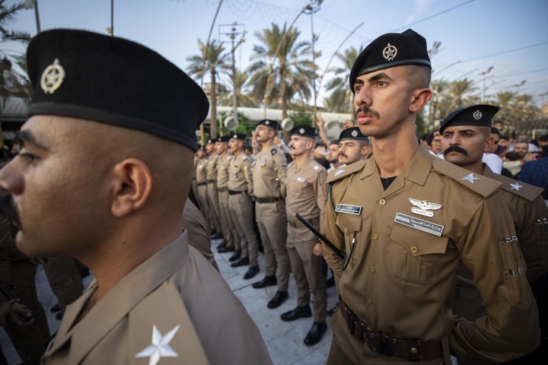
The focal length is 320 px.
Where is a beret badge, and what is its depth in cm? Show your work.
Location: (52, 77)
Endpoints: (46, 93), (58, 58)
Span in the image = √((58 - 46)² + (93 - 58)²) = 37 px
Actual span ≈ 4.8 cm
Distance = focal length × actual span / span in the image = 320 × 4.8 / 37 = 41.5 cm
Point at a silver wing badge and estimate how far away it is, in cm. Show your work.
Location: (424, 207)
Endpoints: (409, 201), (440, 207)
Span in the image = √((440 - 409)² + (207 - 201)²) = 32 px
Actual span ≈ 6.9 cm
Distance = focal length × actual span / span in the image = 320 × 6.9 / 32 = 69.0 cm
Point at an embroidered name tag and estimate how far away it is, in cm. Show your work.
Location: (418, 224)
Endpoints: (396, 217), (442, 231)
Span in the image = √((442 - 396)² + (231 - 217)²) = 48 px
Actual span ≈ 10.6 cm
Distance = focal length × actual span / span in the image = 320 × 10.6 / 48 = 70.7 cm
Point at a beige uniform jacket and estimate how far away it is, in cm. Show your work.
Location: (430, 255)
Endpoints: (331, 172), (535, 347)
Span in the image = √((535 - 331)² + (347 - 172)²) = 269 px
Actual span ≈ 58.3 cm
Distance = focal length × actual span / span in the image = 320 × 58.3 / 269 = 69.4 cm
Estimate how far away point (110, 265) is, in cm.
44.5
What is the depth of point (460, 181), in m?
0.679
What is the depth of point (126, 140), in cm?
41.5
